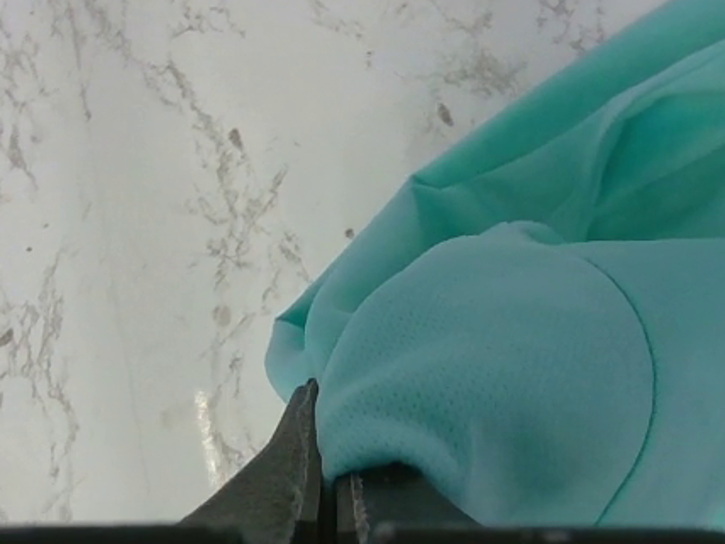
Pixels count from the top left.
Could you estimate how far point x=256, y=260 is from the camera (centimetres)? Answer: 39.2 cm, roughly.
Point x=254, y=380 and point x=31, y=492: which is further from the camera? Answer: Point x=31, y=492 is further away.
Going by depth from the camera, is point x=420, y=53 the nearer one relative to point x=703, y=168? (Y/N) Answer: N
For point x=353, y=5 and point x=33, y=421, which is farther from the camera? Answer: Point x=33, y=421 is farther.
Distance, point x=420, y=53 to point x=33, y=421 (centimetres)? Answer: I get 36.2 cm.
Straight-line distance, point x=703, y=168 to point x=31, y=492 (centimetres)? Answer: 46.8 cm or so.
